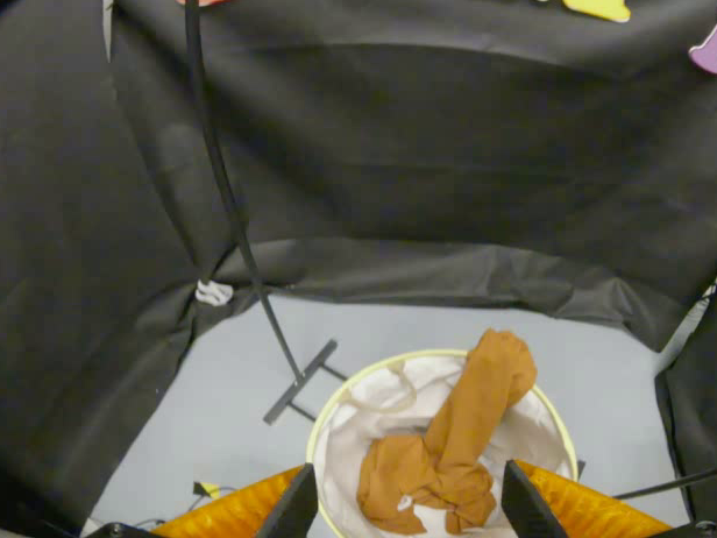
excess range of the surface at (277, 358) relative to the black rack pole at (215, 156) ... 24.0 inches
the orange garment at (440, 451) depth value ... 21.8 inches
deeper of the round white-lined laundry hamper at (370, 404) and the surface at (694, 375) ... The surface at (694, 375)
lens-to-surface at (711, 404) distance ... 22.8 inches
